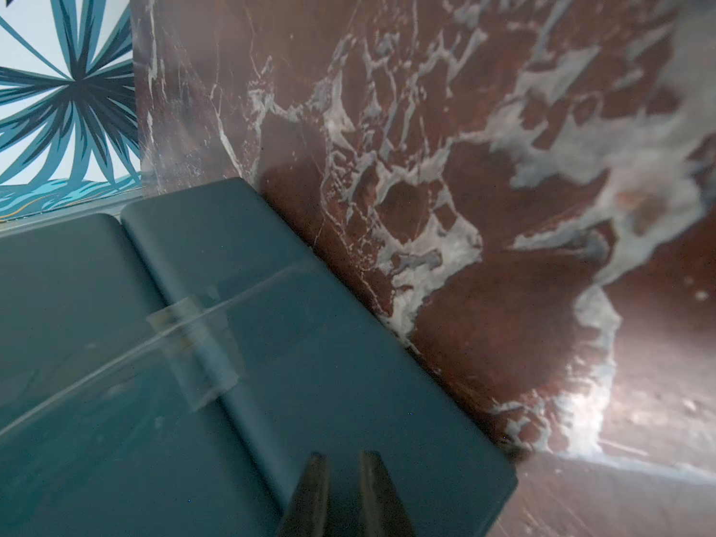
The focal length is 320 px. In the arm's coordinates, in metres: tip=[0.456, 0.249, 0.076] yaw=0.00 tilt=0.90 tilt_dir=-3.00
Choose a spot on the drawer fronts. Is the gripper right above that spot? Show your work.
Drawer fronts: pixel (198, 399)
Where the gripper would land: (464, 367)
Error right in the image ~ -0.049 m
Error up in the image ~ -0.001 m
Image right, in the arm's axes = (cos(yaw), sin(yaw)) = (cos(0.00), sin(0.00)) = (1.000, 0.000)
Image up, in the arm's axes = (-sin(yaw), cos(yaw)) = (0.000, 1.000)
Move = error right * image right + error up * image up = -0.049 * (1.000, 0.000) + (-0.001) * (0.000, 1.000) = (-0.049, -0.001) m
Target = tip + move = (0.456, 0.249) + (-0.049, -0.001) = (0.407, 0.248) m
Length of the move = sqrt((-0.049)**2 + (-0.001)**2) = 0.049 m
Lined up (within 0.02 m)? 0.049 >= 0.02, so no
